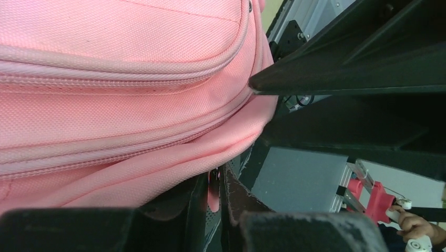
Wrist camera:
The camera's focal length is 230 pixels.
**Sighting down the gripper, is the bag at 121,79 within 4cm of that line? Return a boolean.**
false

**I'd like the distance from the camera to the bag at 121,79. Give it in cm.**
9.8

